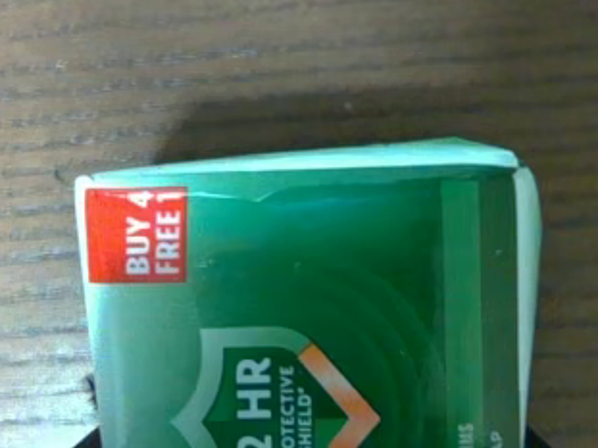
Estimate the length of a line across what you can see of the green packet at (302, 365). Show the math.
Actual span ≈ 4.8 cm
Opposite edges: (97, 365), (527, 365)
Span in pixels = 527 − 97 = 430 px
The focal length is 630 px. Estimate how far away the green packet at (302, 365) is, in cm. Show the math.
Distance from the camera = focal length × actual span / span in pixels = 630 × 4.8 / 430 = 7.0 cm
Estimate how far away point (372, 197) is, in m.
0.07
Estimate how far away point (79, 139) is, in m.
0.10
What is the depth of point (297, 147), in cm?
9.9
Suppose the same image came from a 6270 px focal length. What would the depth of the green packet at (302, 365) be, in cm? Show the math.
Distance from the camera = focal length × actual span / span in pixels = 6270 × 4.8 / 430 = 70.0 cm
